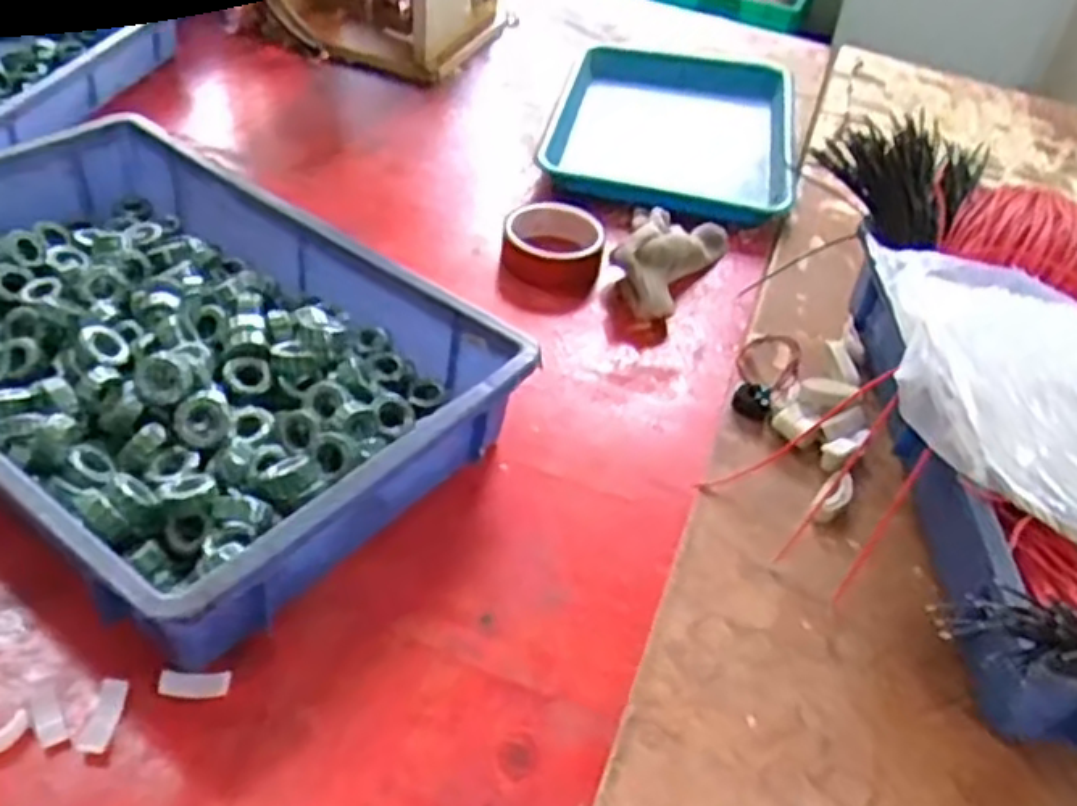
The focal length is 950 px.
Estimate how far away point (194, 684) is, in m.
0.482
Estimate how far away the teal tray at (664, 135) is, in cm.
102.5
